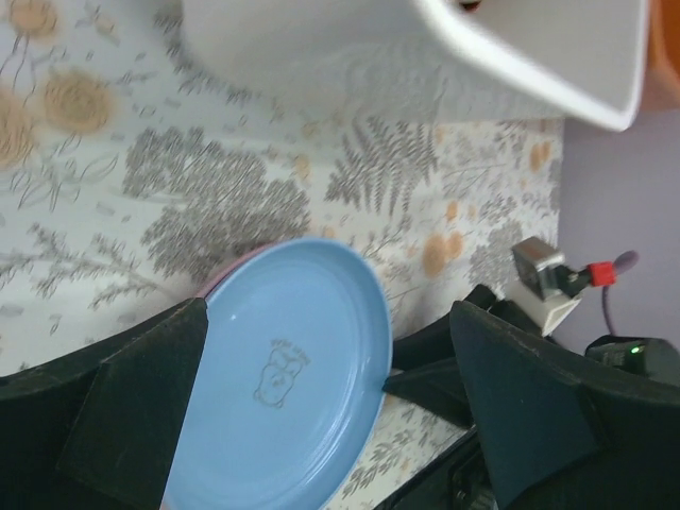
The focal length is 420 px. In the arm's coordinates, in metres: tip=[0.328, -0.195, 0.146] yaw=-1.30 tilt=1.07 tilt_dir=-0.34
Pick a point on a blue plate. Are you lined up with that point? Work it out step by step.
Blue plate: pixel (287, 372)
Going straight down, the gripper lands at: (169, 277)
Offset right in the picture ≈ 0.076 m
Offset up in the picture ≈ -0.072 m
Picture right, in the arm's axes = (cos(yaw), sin(yaw)) = (cos(-1.30), sin(-1.30)) = (0.267, -0.964)
Picture up, in the arm's axes = (-sin(yaw), cos(yaw)) = (0.964, 0.267)
Move = offset right · picture right + offset up · picture up = 0.076 · (0.267, -0.964) + (-0.072) · (0.964, 0.267) = (-0.049, -0.092) m
New position = tip + move = (0.328, -0.195) + (-0.049, -0.092) = (0.279, -0.287) m
Distance to move = √((-0.049)² + (-0.092)²) = 0.104 m
Lined up (within 0.02 m)? 0.104 ≥ 0.02, so no
